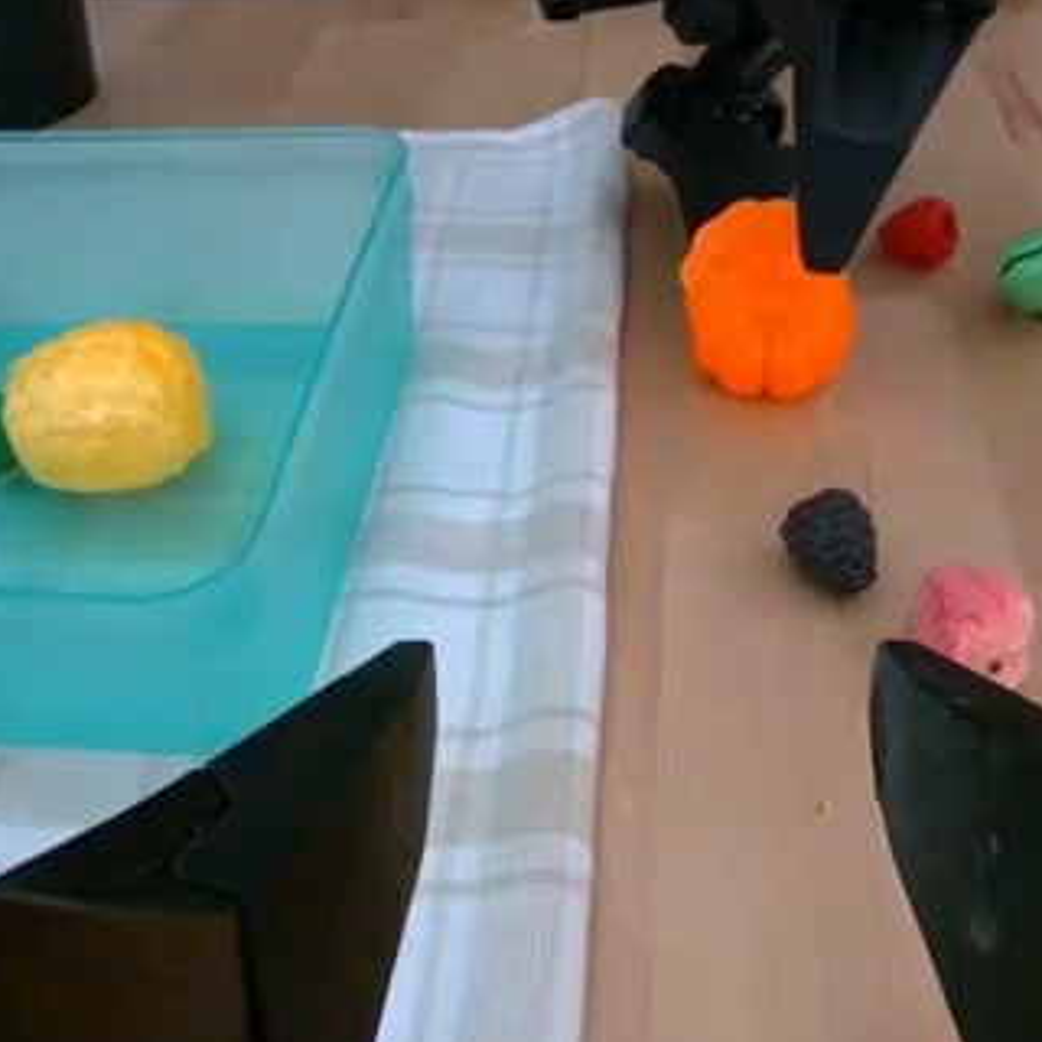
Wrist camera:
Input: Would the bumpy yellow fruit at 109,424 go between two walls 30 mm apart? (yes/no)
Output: No.
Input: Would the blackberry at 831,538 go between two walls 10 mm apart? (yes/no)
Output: No.
